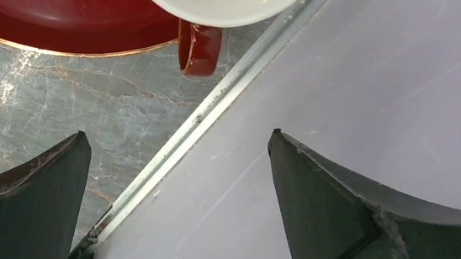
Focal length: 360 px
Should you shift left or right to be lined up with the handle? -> right
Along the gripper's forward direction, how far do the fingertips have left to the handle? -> 6.0 centimetres
